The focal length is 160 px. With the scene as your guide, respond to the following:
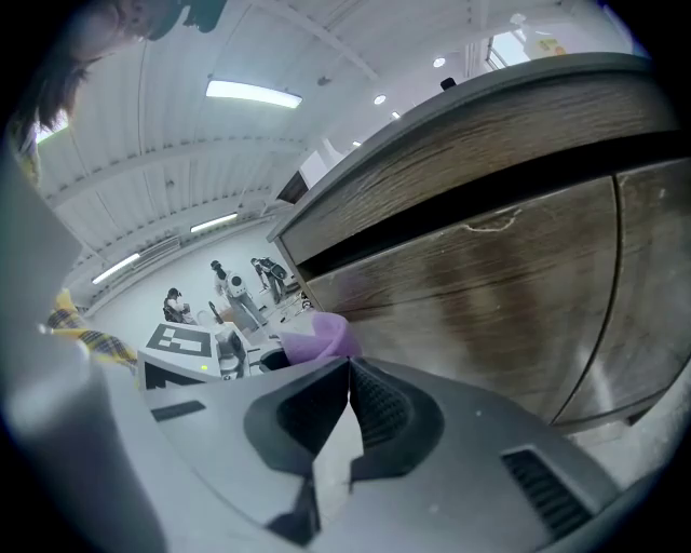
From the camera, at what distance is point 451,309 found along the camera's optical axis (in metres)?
0.153

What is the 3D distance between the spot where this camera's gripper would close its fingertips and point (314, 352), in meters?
0.084

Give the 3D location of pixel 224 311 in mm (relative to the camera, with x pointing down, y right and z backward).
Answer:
(905, -3114, -3447)

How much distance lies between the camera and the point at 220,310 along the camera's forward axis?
12.051 feet

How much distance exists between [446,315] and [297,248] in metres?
0.213

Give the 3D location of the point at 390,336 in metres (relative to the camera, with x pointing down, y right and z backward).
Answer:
(0.086, 0.059, -0.218)

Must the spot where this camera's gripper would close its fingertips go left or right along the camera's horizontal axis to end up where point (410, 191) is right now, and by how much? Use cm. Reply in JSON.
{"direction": "right", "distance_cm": 5.9}

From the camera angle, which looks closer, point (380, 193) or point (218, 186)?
point (380, 193)

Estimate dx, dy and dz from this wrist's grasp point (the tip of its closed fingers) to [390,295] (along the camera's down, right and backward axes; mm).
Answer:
(-30, 56, -80)

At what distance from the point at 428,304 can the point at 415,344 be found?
7.1 cm

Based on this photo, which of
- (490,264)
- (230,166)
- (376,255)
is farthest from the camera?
(230,166)

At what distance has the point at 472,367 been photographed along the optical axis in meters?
0.170

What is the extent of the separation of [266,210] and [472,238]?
5.343m

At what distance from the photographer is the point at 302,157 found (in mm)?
3024

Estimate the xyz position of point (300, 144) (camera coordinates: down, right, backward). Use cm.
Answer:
(-273.1, -99.2, -277.0)

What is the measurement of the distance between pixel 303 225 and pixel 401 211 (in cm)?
12.5

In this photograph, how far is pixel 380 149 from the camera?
0.377ft

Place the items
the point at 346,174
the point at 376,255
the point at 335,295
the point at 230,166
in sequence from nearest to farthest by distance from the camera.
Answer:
the point at 346,174, the point at 376,255, the point at 335,295, the point at 230,166

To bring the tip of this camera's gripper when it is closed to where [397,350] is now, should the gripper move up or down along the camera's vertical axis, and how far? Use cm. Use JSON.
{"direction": "down", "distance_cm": 5.9}

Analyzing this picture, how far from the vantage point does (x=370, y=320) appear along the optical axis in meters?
0.222

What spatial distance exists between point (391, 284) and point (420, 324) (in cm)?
6.3

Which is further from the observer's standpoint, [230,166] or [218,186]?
[218,186]

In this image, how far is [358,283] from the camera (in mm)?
202

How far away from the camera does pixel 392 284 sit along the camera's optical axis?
0.583 ft

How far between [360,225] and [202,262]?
5.184 meters

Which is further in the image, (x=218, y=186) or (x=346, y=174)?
(x=218, y=186)

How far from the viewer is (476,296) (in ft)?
0.437
